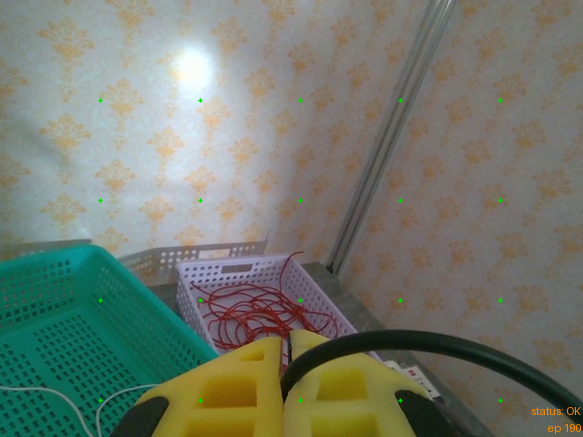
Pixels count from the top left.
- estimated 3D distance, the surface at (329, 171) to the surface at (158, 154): 38.0 centimeters.
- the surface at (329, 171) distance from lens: 81.3 centimeters.
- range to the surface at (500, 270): 65.2 centimeters.
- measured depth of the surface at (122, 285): 54.2 centimeters.
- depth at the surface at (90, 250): 57.3 centimeters.
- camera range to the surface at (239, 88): 60.3 centimeters.
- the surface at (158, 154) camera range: 58.9 centimeters.
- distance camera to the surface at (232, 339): 62.5 centimeters.
